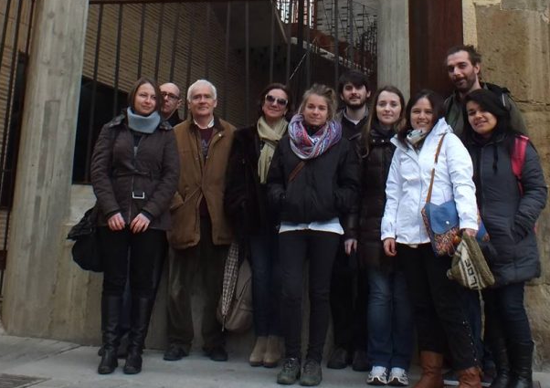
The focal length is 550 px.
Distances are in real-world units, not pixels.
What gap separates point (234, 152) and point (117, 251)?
1.10 meters

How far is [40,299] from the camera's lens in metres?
4.67

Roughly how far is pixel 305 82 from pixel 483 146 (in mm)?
1920

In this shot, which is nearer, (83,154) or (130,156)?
(130,156)

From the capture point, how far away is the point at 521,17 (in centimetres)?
410

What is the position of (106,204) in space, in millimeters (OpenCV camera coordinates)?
(-1094, 70, 3617)

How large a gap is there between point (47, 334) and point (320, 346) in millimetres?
2466

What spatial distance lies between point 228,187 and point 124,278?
0.95 metres

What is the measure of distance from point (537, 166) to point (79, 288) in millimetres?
3607

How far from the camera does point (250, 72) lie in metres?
7.94

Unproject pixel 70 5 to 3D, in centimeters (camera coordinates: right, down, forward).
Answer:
(-186, -171, 502)

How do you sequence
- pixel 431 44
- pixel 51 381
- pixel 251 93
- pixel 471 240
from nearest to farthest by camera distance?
pixel 471 240
pixel 51 381
pixel 431 44
pixel 251 93

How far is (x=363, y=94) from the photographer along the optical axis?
388 centimetres

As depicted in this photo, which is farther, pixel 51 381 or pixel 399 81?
pixel 399 81

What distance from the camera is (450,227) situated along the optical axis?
298 centimetres

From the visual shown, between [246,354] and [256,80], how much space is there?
410 centimetres

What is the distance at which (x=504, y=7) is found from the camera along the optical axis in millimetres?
4140

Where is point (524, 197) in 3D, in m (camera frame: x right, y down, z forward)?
(1.47, 0.02, 3.20)

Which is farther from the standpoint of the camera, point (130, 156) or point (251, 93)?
point (251, 93)

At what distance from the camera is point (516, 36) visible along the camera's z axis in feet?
13.4

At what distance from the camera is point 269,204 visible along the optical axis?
146 inches

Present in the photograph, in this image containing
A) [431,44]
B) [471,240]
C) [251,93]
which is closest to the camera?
[471,240]

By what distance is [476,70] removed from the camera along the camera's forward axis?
3.70m
